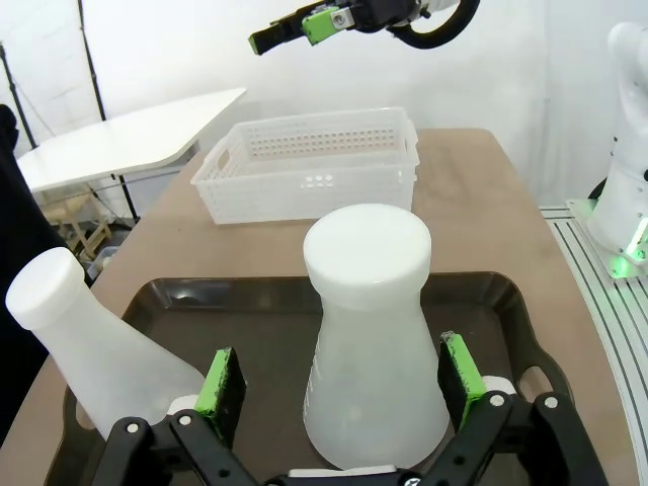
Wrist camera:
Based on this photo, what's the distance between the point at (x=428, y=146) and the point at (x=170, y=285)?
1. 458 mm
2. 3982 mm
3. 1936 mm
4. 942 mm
1
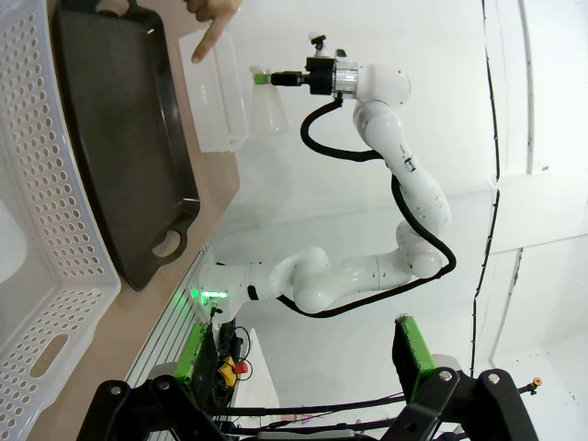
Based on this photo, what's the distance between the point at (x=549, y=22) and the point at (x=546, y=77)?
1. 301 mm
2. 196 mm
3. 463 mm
1
